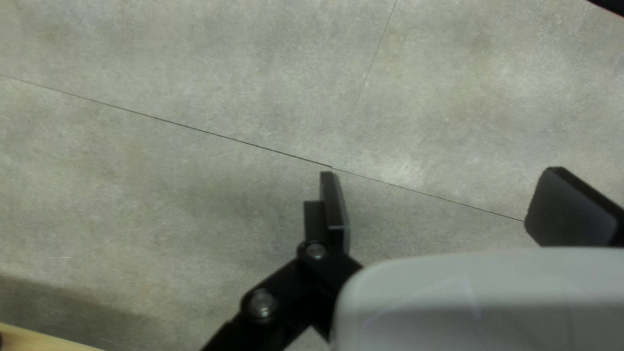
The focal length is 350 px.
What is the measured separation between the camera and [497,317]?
6.7 cm

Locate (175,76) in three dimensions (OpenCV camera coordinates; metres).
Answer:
(-0.092, -0.070, 0.241)

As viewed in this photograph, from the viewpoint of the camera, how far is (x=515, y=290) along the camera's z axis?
2.86 inches

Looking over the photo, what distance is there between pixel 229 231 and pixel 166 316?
12.0 centimetres

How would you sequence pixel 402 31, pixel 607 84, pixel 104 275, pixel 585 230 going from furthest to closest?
pixel 104 275 → pixel 607 84 → pixel 402 31 → pixel 585 230

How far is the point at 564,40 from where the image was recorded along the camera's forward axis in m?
0.246

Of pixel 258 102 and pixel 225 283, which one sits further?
pixel 225 283

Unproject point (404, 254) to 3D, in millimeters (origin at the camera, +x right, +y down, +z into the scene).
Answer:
(88, 71, 325)

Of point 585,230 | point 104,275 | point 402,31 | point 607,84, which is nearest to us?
point 585,230

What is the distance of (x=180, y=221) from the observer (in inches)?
11.52

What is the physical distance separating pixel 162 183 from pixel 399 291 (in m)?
0.244

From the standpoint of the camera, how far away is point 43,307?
0.326 meters

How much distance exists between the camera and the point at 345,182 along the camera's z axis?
0.940 ft

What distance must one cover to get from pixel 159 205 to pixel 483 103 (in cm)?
26.6

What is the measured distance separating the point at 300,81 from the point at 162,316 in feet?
0.859

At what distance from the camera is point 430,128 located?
27.0 cm

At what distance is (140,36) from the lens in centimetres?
22.8

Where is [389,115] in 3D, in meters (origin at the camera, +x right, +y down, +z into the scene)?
(0.060, -0.047, 0.263)

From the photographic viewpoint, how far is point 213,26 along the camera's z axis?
0.228 meters

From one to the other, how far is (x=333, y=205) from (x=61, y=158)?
0.788 feet

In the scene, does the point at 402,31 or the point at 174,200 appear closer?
the point at 402,31

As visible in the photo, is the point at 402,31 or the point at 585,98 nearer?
the point at 402,31
